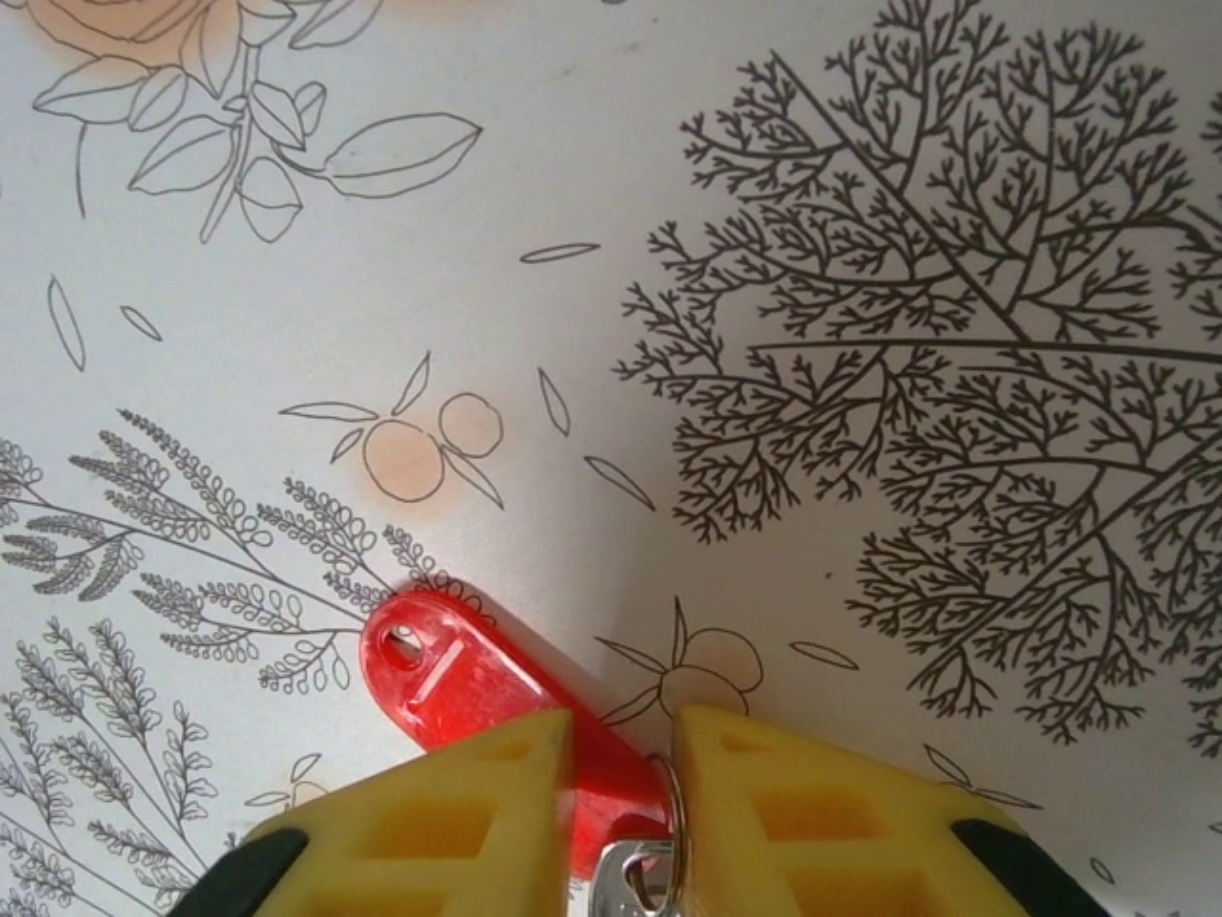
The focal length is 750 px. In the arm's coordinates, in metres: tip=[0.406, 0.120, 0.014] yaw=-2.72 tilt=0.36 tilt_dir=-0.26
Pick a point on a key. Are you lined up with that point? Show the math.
Key: pixel (468, 673)
Spot straight below the gripper: (628, 736)
Gap right in the picture: about -0.022 m
Gap up in the picture: about 0.007 m
Picture right, in the arm's axes = (cos(yaw), sin(yaw)) = (cos(-2.72), sin(-2.72)) = (-0.912, -0.409)
Picture up, in the arm's axes = (-sin(yaw), cos(yaw)) = (0.409, -0.912)
Move = gap right * picture right + gap up * picture up = -0.022 * (-0.912, -0.409) + 0.007 * (0.409, -0.912) = (0.023, 0.003) m
Goal = tip + move = (0.406, 0.120) + (0.023, 0.003) = (0.429, 0.123) m
Distance to move = sqrt(0.023^2 + 0.003^2) = 0.023 m
Lined up (within 0.02 m)? 0.023 >= 0.02, so no
